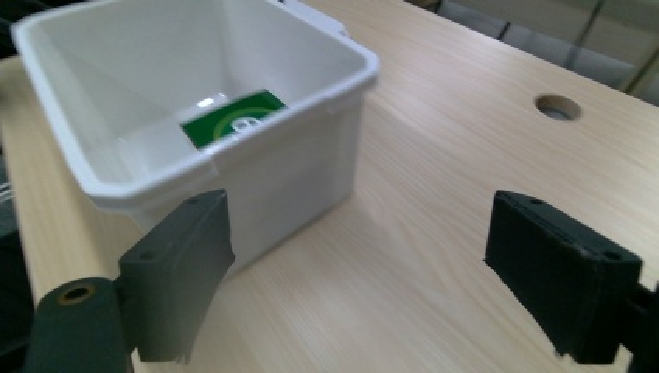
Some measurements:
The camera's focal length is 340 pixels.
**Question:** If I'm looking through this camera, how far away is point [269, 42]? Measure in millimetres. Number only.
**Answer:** 303

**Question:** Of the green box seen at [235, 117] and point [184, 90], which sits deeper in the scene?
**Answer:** point [184, 90]

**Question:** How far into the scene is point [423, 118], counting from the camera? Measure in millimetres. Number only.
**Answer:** 363

